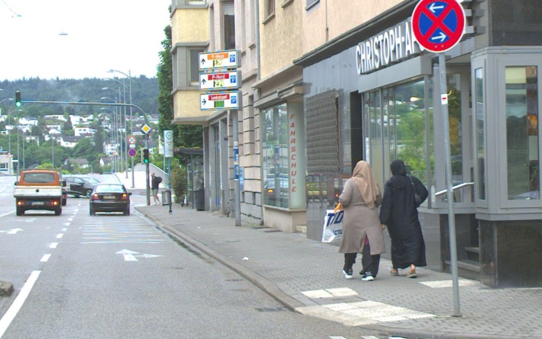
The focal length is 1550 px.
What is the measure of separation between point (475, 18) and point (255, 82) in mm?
27545

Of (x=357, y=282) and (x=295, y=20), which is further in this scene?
(x=295, y=20)

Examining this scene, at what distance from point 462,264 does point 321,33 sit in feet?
41.8

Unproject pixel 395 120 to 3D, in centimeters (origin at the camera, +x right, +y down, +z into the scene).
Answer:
(191, -74, 2383)

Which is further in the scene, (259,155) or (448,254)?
(259,155)

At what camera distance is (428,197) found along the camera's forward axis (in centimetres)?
2029

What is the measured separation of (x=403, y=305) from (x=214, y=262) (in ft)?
33.2

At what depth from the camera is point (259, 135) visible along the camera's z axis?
4664 cm

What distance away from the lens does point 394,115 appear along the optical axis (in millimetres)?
23829

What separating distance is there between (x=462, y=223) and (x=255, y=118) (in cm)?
2833

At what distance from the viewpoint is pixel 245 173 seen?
2064 inches

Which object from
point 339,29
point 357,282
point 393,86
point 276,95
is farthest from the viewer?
point 276,95

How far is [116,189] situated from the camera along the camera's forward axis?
65.6 meters

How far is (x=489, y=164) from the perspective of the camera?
18383 millimetres

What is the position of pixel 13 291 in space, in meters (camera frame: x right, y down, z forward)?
(-3.22, 1.51, 19.44)

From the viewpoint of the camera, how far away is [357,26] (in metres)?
28.0

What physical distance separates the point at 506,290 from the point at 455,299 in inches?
37.9

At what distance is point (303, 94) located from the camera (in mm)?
35834

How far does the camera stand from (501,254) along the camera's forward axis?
66.3ft

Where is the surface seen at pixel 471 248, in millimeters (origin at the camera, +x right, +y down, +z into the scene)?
(2667, 1044, 20659)

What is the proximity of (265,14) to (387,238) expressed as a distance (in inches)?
1004

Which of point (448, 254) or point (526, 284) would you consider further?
point (448, 254)

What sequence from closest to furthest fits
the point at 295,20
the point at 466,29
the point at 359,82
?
1. the point at 466,29
2. the point at 359,82
3. the point at 295,20
